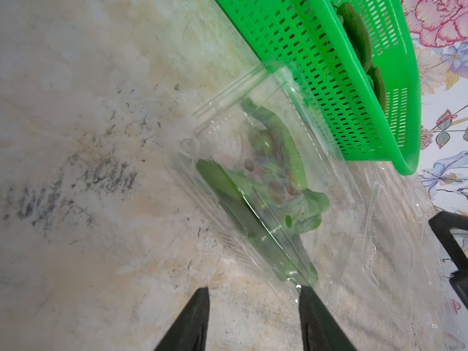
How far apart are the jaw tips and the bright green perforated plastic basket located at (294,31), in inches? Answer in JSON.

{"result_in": 8.1}

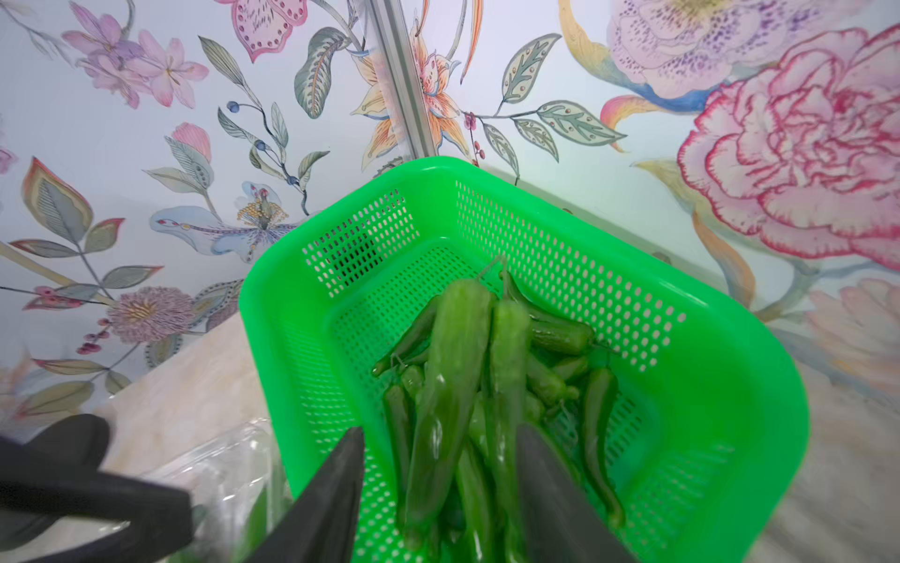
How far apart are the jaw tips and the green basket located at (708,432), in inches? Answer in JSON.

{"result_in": 8.0}

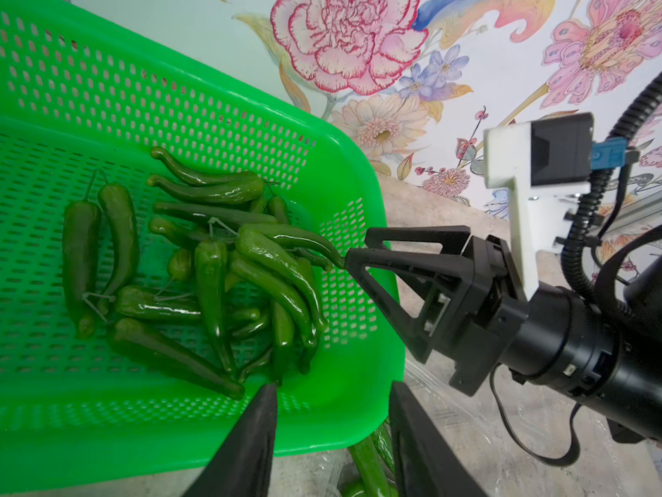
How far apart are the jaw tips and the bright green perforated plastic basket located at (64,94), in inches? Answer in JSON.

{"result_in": 12.0}

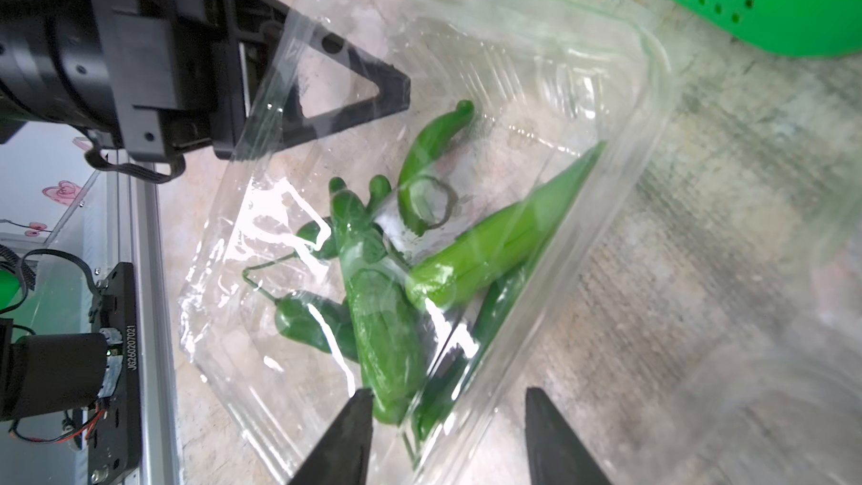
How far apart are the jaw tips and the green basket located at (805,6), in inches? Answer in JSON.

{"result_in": 6.4}

